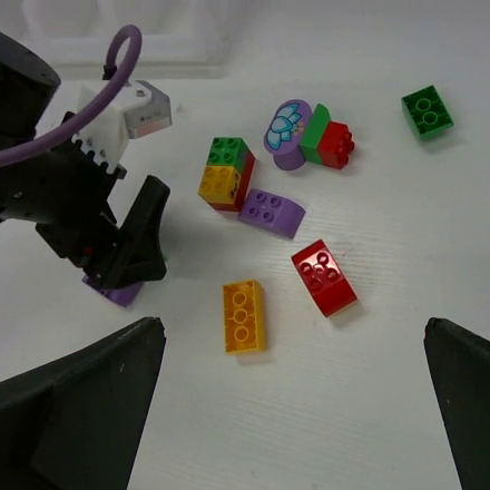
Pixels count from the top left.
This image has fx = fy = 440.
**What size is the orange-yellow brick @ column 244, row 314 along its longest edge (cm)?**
That's around 6.2 centimeters.

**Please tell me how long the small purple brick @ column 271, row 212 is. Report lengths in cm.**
It's 5.7 centimeters long.

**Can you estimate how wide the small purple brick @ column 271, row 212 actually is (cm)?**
My estimate is 3.3 centimeters.

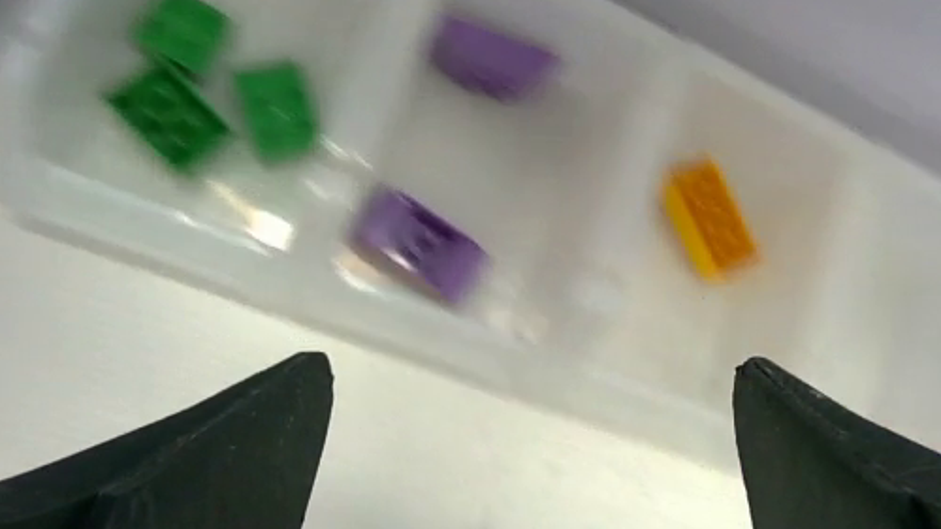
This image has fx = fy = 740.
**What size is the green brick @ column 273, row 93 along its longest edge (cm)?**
That's around 4.5 centimeters.

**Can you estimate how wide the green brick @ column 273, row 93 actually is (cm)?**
My estimate is 3.2 centimeters.

